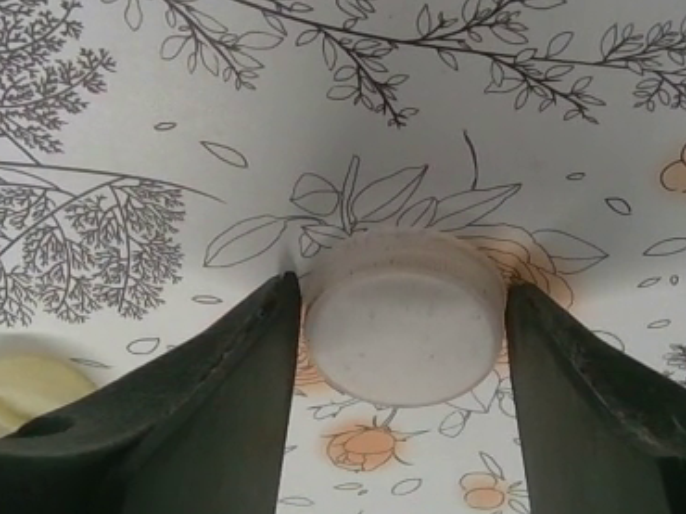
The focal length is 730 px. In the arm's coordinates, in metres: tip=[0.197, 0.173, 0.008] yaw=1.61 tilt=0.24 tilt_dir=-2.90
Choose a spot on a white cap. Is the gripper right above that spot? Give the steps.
White cap: at (406, 318)
Going straight down, the gripper lands at: (401, 295)
Offset right in the picture ~ 0.001 m
Offset up in the picture ~ 0.002 m
Picture right, in the arm's axes = (cos(yaw), sin(yaw)) = (cos(1.61), sin(1.61)) = (-0.039, 0.999)
Picture up, in the arm's axes = (-sin(yaw), cos(yaw)) = (-0.999, -0.039)
Move = offset right * picture right + offset up * picture up = 0.001 * (-0.039, 0.999) + 0.002 * (-0.999, -0.039) = (-0.002, 0.001) m
Goal = tip + move = (0.197, 0.173) + (-0.002, 0.001) = (0.195, 0.174) m
Length of the move = sqrt((-0.002)**2 + 0.001**2) = 0.002 m
Lined up (within 0.02 m)? 0.002 < 0.02, so yes
